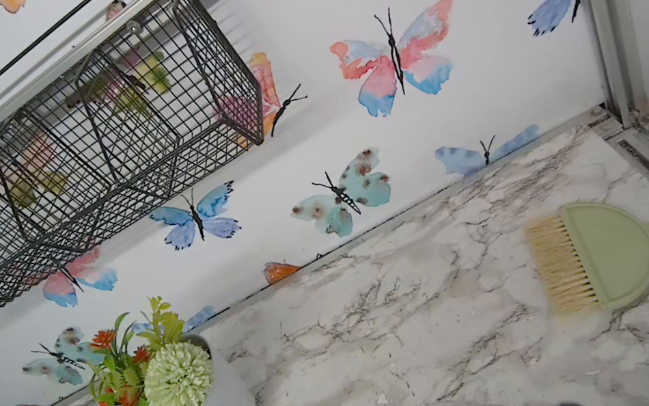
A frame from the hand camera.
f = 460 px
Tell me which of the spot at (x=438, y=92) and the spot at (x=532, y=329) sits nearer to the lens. the spot at (x=532, y=329)
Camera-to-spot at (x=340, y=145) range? 597mm
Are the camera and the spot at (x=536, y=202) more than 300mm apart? yes
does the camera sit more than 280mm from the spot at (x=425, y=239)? yes
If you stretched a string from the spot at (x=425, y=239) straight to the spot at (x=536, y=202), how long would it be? 137mm
